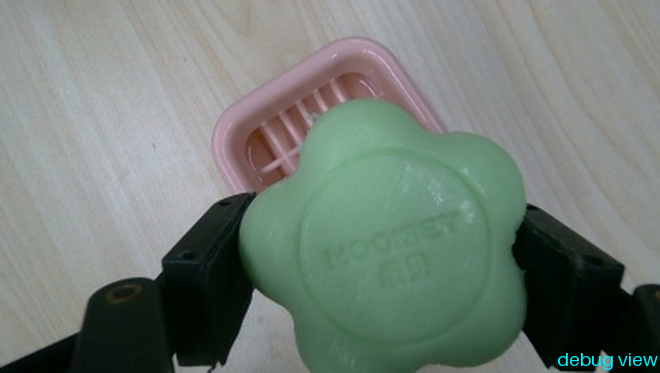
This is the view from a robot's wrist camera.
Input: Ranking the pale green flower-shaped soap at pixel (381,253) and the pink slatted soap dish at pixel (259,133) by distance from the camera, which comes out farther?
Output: The pink slatted soap dish.
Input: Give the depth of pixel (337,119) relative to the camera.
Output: 7.3 cm.
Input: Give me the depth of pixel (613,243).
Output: 17.0 cm.
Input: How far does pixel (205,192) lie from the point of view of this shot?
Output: 17.6 cm.
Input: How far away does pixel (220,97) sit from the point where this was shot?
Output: 17.8 cm.
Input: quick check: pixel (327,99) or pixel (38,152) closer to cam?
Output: Pixel (327,99).
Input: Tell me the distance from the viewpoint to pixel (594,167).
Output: 17.2 cm.
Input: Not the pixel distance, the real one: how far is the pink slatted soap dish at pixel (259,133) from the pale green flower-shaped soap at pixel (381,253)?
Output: 10.2 cm.
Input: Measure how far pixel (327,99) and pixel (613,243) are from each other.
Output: 15.4 cm.
